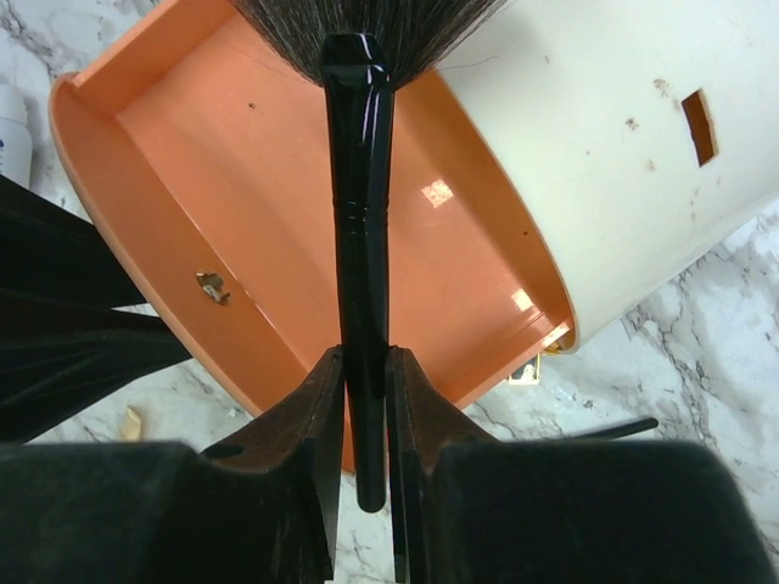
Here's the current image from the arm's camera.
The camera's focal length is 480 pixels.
Counting only the direction the gripper points, the thin brush at (x=360, y=49) is ahead of the jaw tips by 0.02m.
